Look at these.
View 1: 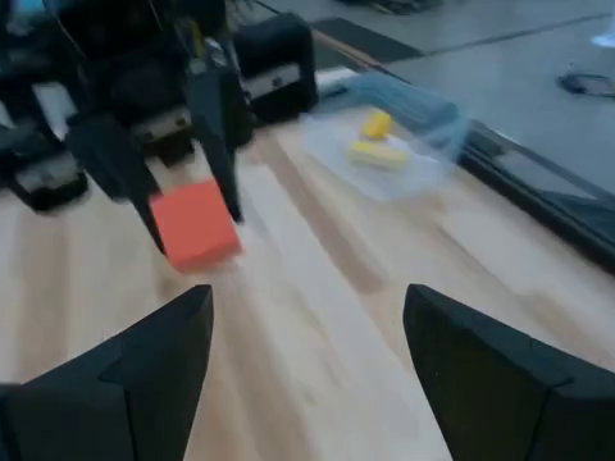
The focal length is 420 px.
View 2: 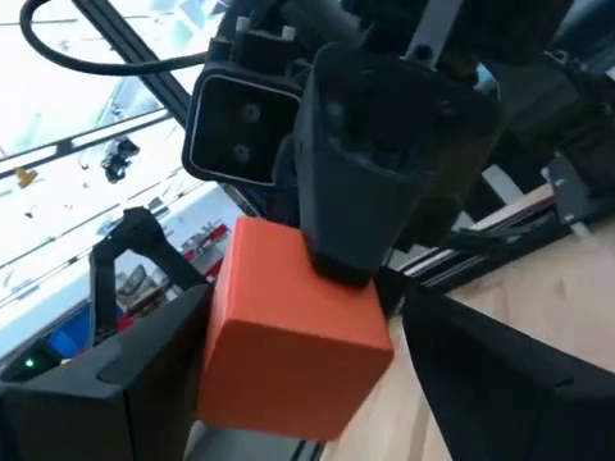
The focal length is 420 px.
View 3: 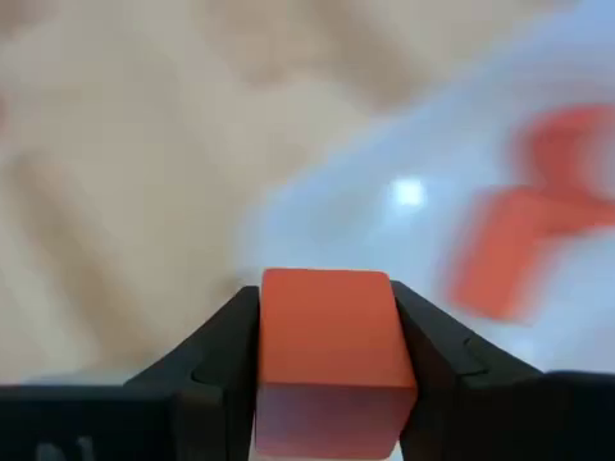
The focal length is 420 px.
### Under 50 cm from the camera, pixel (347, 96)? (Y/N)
Y

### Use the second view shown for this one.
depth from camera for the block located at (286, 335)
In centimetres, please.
7.2 cm

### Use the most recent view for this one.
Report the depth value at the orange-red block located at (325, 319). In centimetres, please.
8.8 cm

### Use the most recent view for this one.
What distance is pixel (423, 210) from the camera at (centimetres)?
24.1 cm

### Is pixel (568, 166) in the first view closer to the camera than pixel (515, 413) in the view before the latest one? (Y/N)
N

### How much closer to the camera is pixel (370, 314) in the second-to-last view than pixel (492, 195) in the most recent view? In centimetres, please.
15.7 cm

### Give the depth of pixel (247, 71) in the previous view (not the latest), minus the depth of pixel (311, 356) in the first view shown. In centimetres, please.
-17.5 cm

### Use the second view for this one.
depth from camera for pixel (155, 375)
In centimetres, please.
6.5 cm

